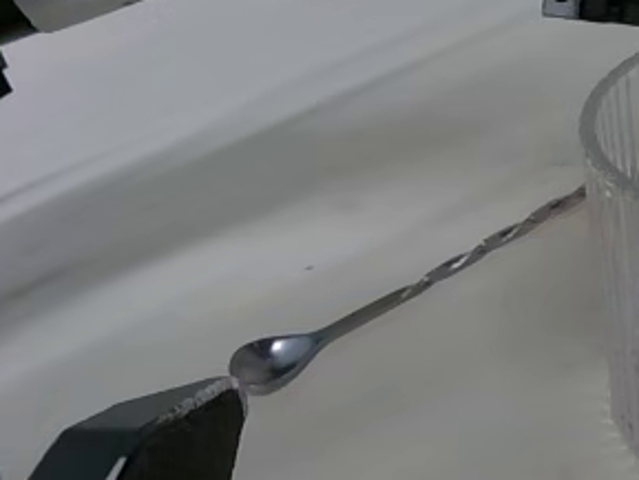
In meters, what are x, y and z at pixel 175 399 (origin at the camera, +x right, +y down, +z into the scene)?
(-0.015, 0.017, 0.093)

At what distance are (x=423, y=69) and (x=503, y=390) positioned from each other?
0.194 metres

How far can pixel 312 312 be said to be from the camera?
298mm

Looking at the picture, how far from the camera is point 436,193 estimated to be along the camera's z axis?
0.328 m

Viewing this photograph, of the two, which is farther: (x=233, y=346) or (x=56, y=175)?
(x=56, y=175)

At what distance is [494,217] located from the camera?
1.012 feet

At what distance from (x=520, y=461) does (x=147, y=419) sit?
0.169m

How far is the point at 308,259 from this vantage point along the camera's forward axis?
1.049 ft

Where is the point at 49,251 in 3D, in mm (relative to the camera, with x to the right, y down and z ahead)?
(-107, 5, 371)

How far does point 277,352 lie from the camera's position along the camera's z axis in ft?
0.934

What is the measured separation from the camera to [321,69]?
16.71 inches

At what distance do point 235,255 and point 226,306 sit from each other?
0.091 ft

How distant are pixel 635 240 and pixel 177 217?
8.97 inches

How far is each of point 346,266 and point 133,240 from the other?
96mm

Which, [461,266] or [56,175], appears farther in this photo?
[56,175]

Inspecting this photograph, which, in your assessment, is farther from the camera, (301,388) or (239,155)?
(239,155)

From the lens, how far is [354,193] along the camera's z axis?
343mm

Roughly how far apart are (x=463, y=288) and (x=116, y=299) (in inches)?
5.18

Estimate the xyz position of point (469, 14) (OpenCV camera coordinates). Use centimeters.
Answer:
(7.3, -10.9, 42.5)

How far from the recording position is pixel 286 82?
424 millimetres

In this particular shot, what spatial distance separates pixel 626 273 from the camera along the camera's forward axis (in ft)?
0.588
